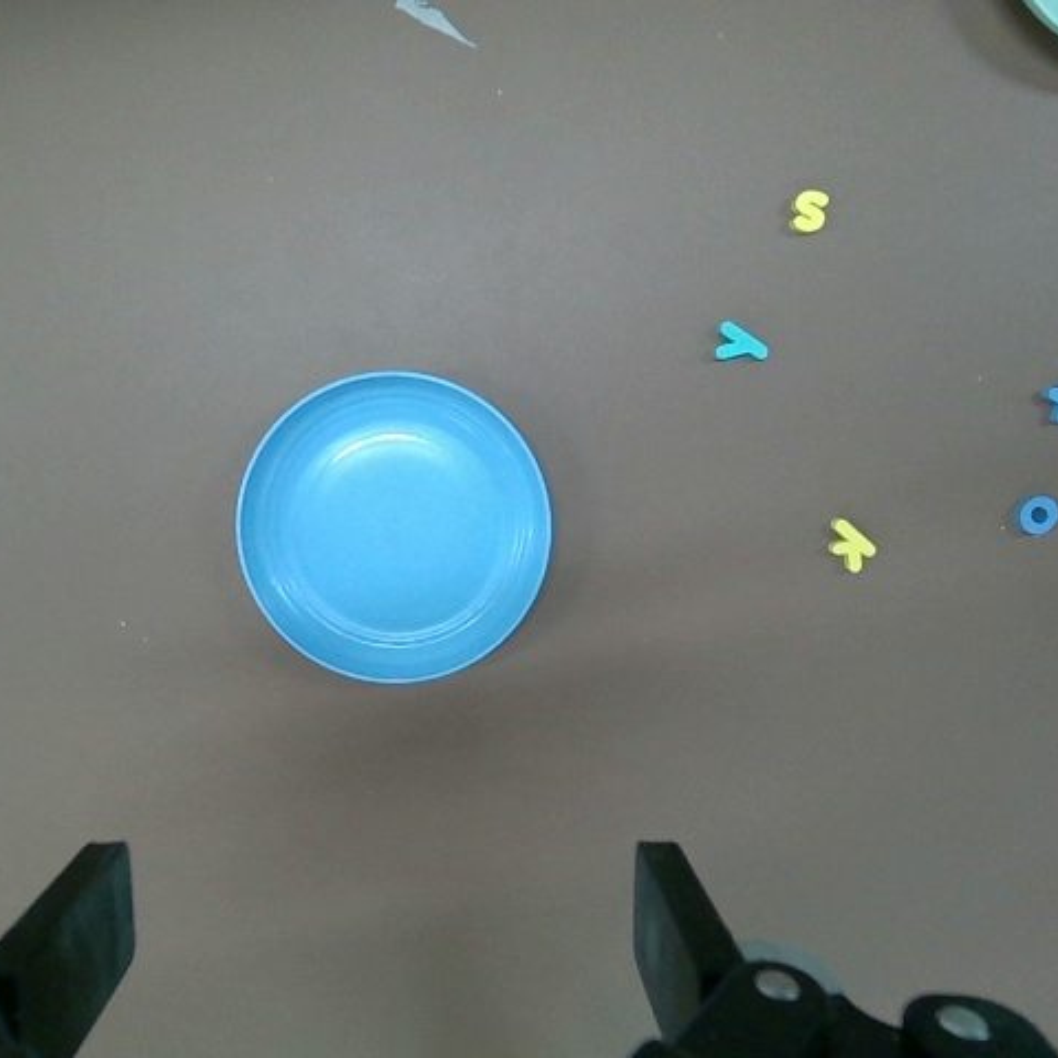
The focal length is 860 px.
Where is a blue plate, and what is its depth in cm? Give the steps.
Position in the image: (395, 501)
Opposite edges: (236, 527), (549, 527)
Span in the image = 549 - 236 = 313 px
True span ≈ 19.6 cm
Depth = focal length * true span / span in the image = 860 * 19.6 / 313 = 53.9 cm
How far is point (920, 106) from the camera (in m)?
0.521
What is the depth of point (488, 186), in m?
0.529
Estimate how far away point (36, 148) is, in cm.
52.8
